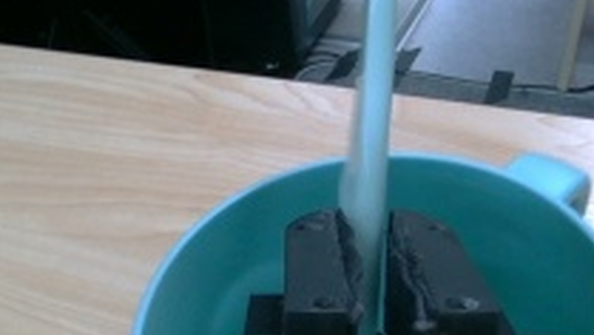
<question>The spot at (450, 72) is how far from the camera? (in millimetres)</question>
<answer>about 1552 millimetres</answer>
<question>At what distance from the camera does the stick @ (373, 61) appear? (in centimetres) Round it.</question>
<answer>about 10 centimetres</answer>
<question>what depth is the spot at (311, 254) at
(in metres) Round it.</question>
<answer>about 0.09 metres</answer>
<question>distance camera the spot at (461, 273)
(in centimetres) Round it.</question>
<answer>about 8 centimetres</answer>
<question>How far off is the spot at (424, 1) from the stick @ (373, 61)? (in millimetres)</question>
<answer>about 1856 millimetres</answer>
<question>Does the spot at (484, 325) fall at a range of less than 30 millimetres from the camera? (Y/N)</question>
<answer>N</answer>
